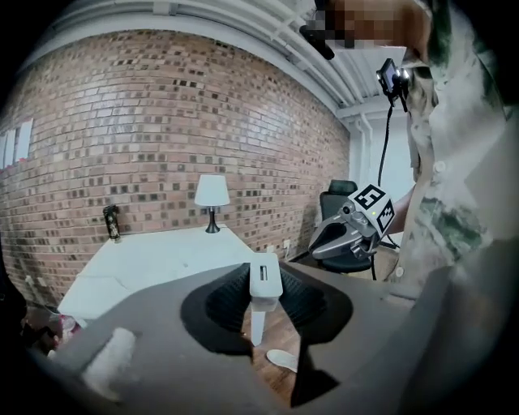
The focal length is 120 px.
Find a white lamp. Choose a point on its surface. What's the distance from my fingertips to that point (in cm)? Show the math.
Where the fingertips would meet: pixel (268, 261), depth ≈ 11.0 cm
White lamp: pixel (212, 190), depth ≈ 66.0 cm
Ahead = object depth - fingertip depth = 66.0 - 11.0 = 55.0 cm
Right of the fingertips ≈ -27.9 cm
Down from the fingertips ≈ -13.7 cm
Distance = √(ahead² + right² + down²) = √(55.0² + (-27.9)² + (-13.7)²) = 63.2 cm
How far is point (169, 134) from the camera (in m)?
0.58
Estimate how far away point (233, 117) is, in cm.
78.0
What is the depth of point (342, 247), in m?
0.20
